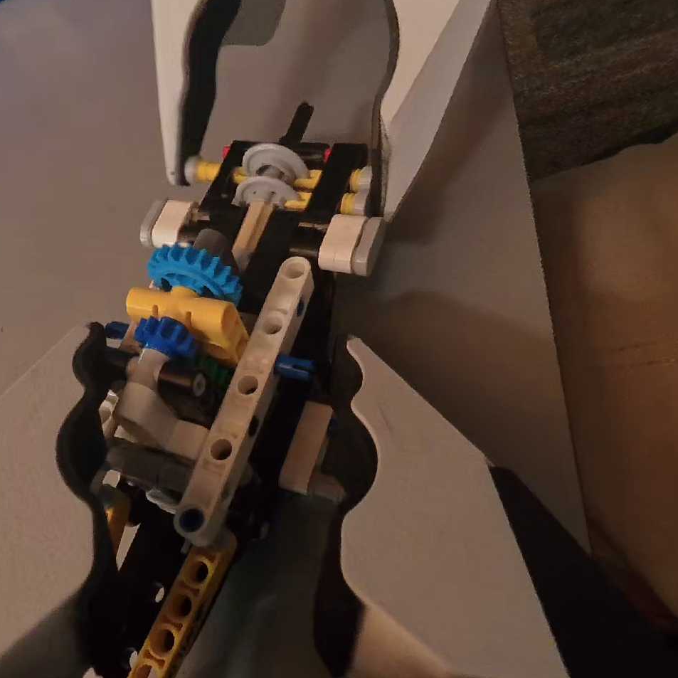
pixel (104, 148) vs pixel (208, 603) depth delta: 12 centimetres
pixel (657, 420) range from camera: 19 centimetres
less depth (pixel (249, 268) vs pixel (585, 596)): pixel (585, 596)
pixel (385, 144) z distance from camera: 15 centimetres
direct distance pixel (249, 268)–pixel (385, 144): 4 centimetres
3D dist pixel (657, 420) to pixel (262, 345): 12 centimetres
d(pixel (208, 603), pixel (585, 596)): 8 centimetres
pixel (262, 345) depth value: 13 centimetres
